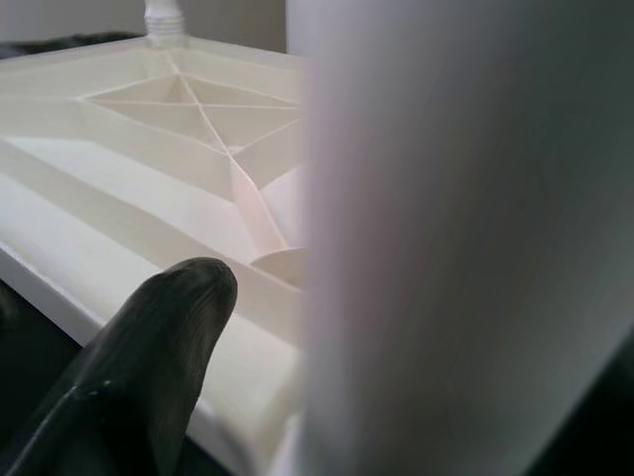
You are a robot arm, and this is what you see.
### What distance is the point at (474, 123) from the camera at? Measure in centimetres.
The depth is 6.2cm.

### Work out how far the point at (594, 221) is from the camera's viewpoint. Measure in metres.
The depth is 0.072m.

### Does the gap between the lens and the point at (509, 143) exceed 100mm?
No.

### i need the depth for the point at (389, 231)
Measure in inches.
Roughly 3.2in.

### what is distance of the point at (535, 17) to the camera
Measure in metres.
0.050m from the camera.

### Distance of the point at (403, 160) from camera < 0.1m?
Yes.

